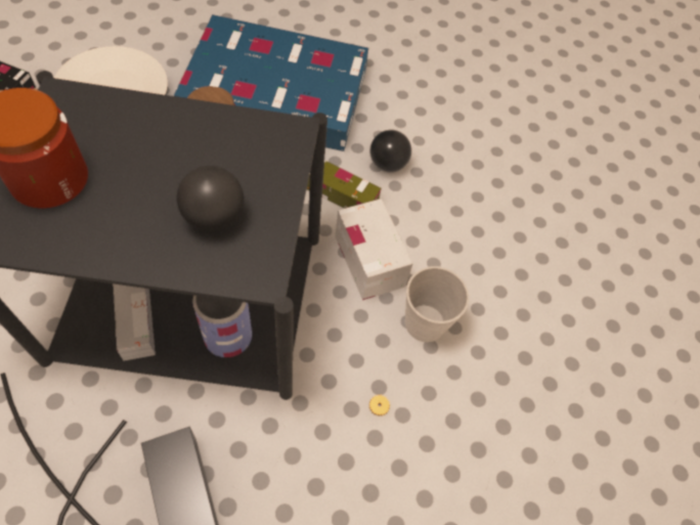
So how far is the block at (x=181, y=496) from the box at (x=279, y=72)? (in inches) Just the number. 27.8
What distance is the box at (x=279, y=72) from the camera at? (in inches) Just the number. 43.3
In this picture, how far from the camera is the spot at (x=473, y=143)? (in inches) Just the number. 44.2
i need the depth for the block at (x=181, y=496)
(in inches) Just the number. 29.2
What depth does the camera see the can at (x=223, y=324) at? (in inches) Just the number. 30.9
The gear at (x=381, y=408) or the spot at (x=223, y=46): which one is farther away from the camera? spot at (x=223, y=46)
What's the depth of the spot at (x=285, y=57) in this frame? (in inches) Just the number. 44.0
Is the spot at (x=606, y=148) out past 100 in from the camera? Reply YES or NO. NO.
